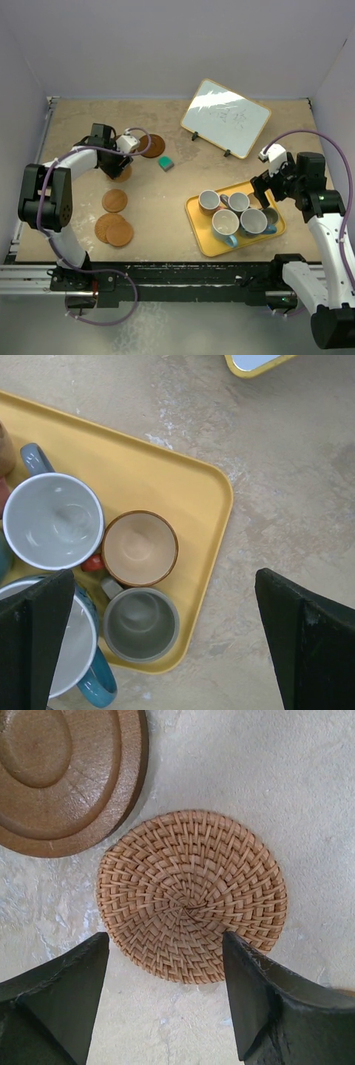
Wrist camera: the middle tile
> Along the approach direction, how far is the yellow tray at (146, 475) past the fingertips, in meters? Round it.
0.16m
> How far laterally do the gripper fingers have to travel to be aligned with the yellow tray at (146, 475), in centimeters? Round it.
left: 2cm
